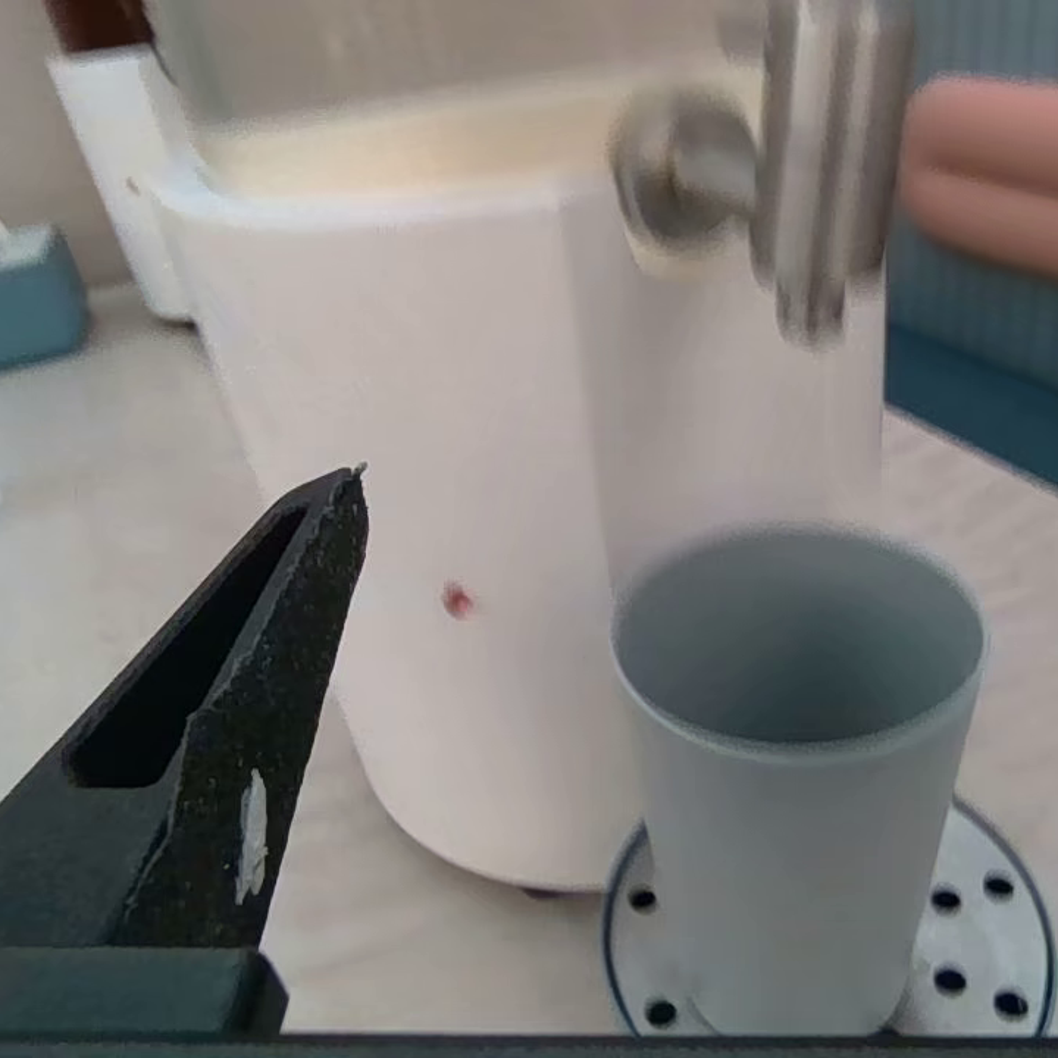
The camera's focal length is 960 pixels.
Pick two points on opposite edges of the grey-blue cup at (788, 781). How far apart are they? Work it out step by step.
True size ≈ 6.4 cm
Edges: (642, 781), (954, 781)
Apparent size = 954 − 642 = 312 px
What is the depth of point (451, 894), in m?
0.335
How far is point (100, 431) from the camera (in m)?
0.716
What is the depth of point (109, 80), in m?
0.749
